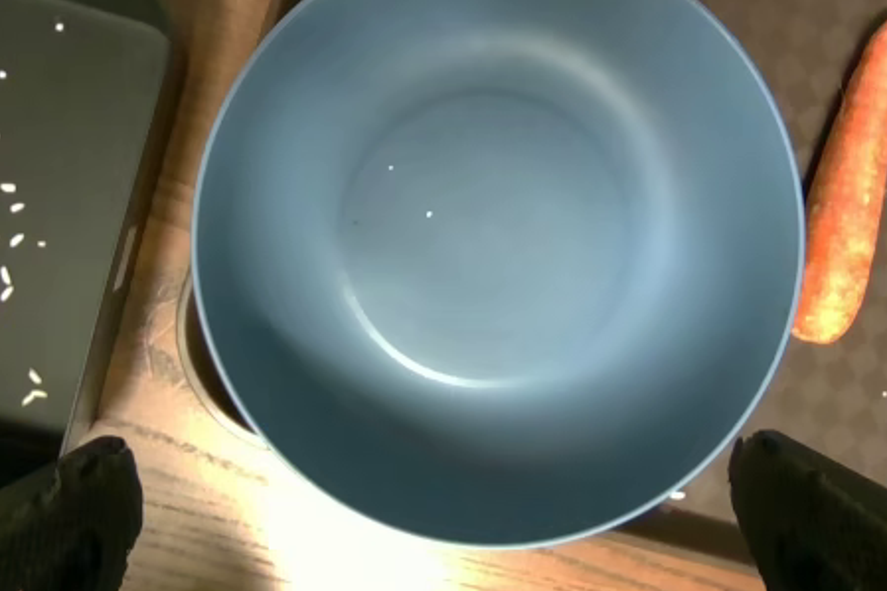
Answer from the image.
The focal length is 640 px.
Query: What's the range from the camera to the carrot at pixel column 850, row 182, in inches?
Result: 9.6 inches.
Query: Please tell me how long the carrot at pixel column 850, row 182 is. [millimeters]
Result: 128 millimeters.
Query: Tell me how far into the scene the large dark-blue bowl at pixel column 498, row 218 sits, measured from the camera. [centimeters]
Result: 25.2 centimeters.
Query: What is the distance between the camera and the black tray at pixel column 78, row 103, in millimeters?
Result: 236 millimeters.
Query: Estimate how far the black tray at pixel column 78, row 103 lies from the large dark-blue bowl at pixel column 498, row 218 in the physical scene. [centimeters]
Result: 16.4 centimeters.
